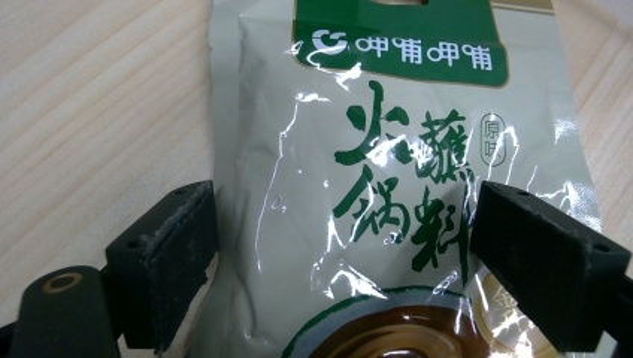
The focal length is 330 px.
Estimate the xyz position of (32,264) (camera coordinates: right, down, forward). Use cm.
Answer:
(-8.8, 2.6, 9.9)

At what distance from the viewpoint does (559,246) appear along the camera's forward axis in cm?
6.5

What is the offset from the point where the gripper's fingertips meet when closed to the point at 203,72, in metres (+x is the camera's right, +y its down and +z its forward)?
(-0.049, -0.045, 0.001)

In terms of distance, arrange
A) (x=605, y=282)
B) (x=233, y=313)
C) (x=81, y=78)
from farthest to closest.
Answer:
(x=81, y=78) > (x=233, y=313) > (x=605, y=282)

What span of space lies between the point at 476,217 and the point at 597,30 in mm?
100

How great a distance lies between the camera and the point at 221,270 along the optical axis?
8.8cm

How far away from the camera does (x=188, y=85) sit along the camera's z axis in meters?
0.114

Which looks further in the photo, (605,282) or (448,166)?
(448,166)

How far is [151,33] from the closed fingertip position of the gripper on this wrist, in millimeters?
94

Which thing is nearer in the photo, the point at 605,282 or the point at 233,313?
the point at 605,282

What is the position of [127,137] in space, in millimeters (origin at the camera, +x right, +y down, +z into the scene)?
(-64, -14, 109)

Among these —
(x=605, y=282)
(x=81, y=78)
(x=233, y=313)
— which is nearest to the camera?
(x=605, y=282)

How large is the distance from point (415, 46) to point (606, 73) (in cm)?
8.0

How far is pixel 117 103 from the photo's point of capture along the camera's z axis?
0.112 m

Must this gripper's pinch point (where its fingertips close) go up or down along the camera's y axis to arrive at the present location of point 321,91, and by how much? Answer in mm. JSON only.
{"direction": "up", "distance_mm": 33}

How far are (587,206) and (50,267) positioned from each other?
16.3cm

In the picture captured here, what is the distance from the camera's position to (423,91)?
0.314ft

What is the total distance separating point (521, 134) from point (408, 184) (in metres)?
0.040

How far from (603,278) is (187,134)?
0.376 ft

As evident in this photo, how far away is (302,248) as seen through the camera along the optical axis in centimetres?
8.3

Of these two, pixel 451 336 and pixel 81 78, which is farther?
pixel 81 78

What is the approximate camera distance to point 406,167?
9.0cm

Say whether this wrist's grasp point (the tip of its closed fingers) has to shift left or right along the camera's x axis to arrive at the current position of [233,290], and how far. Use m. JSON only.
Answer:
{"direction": "left", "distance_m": 0.031}

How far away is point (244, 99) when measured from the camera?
0.312 ft

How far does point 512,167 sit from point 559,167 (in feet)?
0.049

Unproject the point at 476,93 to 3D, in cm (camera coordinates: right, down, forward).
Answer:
(4.8, -2.6, 9.7)

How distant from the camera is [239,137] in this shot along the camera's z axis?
93 mm
